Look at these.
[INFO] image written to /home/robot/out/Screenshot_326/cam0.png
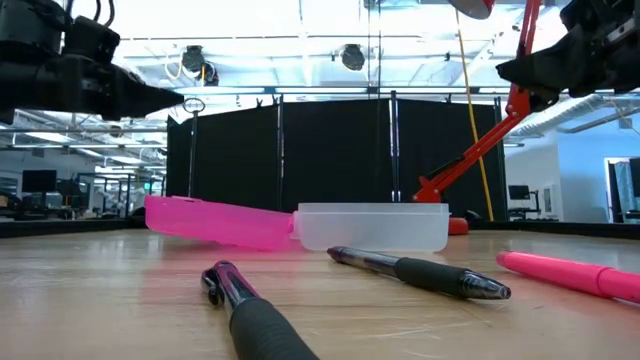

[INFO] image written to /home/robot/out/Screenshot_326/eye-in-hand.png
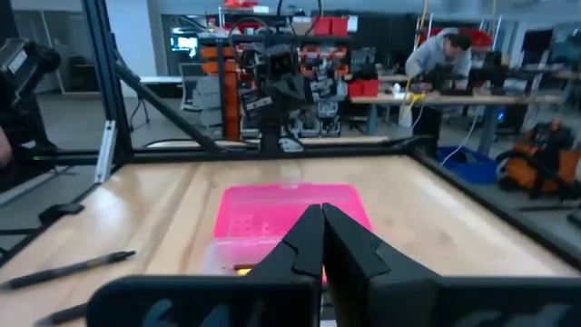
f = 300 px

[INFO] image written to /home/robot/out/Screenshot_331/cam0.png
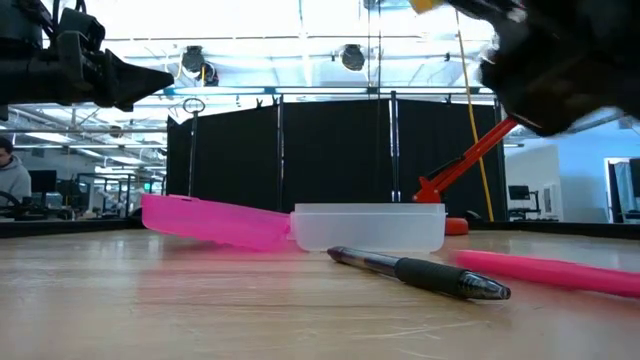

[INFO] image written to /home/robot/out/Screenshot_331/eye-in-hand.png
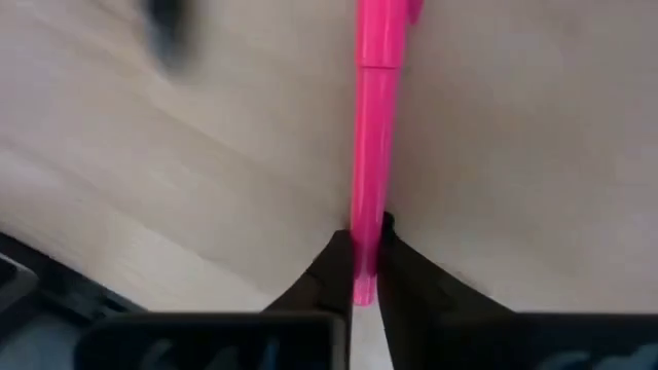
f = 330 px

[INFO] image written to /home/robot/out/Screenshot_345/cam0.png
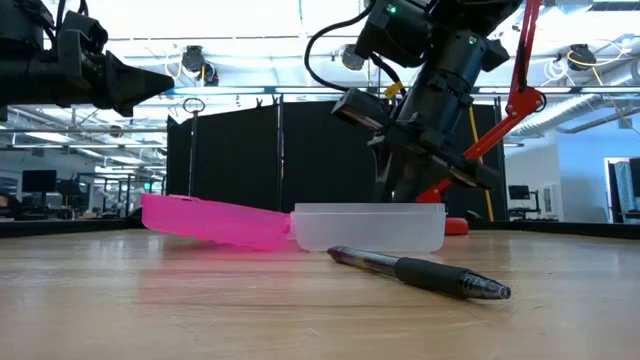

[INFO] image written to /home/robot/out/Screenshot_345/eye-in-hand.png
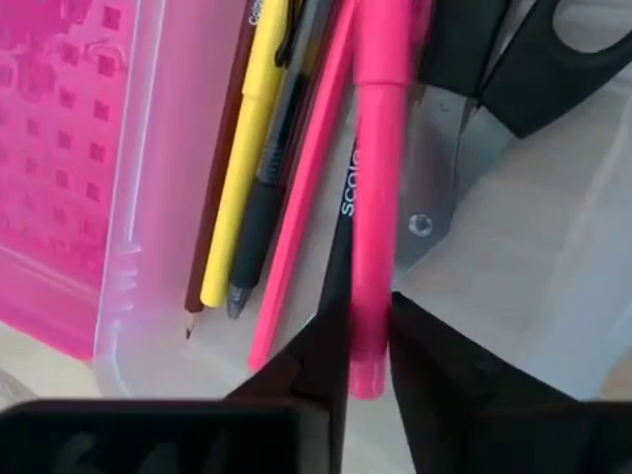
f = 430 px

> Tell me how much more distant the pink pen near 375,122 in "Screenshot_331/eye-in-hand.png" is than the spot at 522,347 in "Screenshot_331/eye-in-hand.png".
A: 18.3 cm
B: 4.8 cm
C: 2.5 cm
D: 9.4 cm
B
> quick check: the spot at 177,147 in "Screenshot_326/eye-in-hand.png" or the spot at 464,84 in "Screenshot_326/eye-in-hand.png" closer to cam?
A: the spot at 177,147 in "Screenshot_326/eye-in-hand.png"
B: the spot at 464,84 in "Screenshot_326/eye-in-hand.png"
A
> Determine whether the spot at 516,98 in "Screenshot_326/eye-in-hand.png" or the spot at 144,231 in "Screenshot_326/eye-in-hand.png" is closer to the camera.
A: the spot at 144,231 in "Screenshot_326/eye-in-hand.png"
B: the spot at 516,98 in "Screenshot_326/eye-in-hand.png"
A
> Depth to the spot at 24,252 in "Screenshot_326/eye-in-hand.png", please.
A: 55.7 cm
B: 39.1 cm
B
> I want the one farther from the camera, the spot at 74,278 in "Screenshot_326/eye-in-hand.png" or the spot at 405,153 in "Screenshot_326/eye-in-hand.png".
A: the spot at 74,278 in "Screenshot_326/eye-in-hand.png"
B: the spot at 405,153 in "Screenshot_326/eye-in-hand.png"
B
